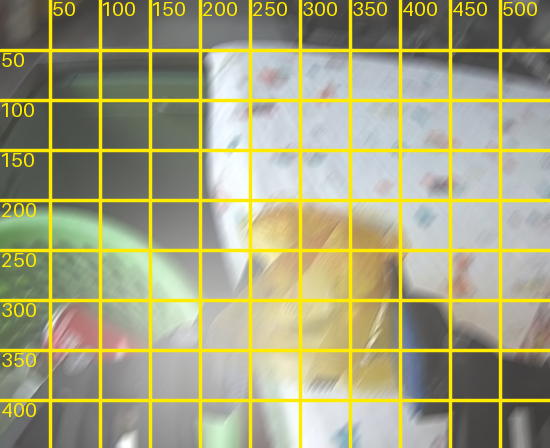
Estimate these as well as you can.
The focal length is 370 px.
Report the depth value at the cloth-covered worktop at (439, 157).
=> 387 millimetres.
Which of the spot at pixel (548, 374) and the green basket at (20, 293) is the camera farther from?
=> The green basket at (20, 293).
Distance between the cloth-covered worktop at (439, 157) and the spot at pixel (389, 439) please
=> 313 millimetres.
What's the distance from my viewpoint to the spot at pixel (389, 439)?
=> 189 millimetres.
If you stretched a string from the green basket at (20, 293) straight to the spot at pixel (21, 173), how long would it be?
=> 271 millimetres.
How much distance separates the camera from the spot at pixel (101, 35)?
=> 535 millimetres.
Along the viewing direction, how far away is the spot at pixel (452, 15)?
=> 790 millimetres.
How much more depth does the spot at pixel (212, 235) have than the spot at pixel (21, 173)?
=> 397 millimetres.
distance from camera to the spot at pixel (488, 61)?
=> 731 millimetres.
